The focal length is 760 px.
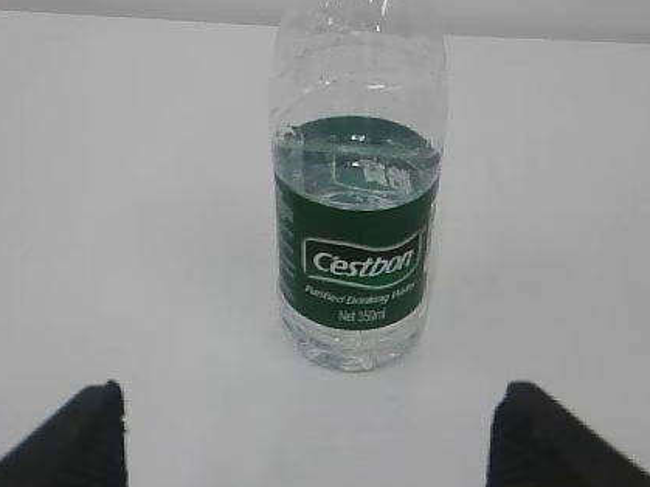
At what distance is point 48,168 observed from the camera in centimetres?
41.3

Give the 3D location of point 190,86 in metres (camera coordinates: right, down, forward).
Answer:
(-0.087, -0.101, 0.488)

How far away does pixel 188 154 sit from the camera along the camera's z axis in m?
0.422

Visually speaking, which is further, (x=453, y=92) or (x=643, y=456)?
(x=453, y=92)

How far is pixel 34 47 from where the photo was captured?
53.8cm

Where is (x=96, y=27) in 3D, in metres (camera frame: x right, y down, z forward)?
(-0.169, -0.161, 0.566)

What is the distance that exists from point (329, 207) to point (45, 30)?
40.8 cm

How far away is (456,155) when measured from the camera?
16.34 inches

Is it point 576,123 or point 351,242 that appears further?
point 576,123

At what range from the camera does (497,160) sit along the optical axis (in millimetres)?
411

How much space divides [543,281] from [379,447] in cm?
11.5

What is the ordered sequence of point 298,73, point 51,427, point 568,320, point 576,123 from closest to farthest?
1. point 51,427
2. point 298,73
3. point 568,320
4. point 576,123

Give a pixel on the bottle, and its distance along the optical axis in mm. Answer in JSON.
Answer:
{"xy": [356, 158], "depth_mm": 236}

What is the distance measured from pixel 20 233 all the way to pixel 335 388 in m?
0.181

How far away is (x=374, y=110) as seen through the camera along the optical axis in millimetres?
230

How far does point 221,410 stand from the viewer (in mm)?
279

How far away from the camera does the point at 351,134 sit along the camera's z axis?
234 millimetres

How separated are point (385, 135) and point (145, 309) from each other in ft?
0.472
